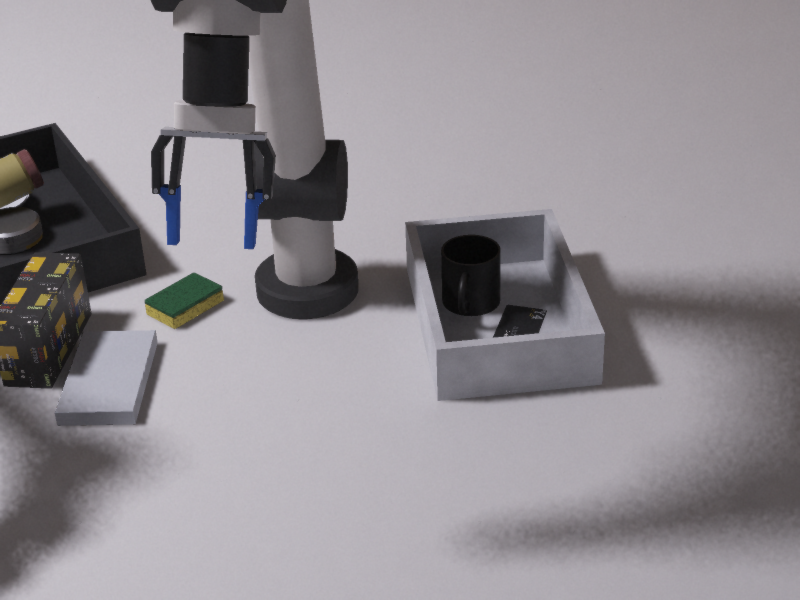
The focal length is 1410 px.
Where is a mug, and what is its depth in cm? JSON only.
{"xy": [471, 275], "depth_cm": 179.3}
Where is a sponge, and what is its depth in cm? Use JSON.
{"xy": [184, 300], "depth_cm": 184.3}
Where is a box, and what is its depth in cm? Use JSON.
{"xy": [42, 320], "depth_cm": 169.1}
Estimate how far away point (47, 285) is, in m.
1.75
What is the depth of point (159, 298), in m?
1.85
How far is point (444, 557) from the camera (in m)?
1.46
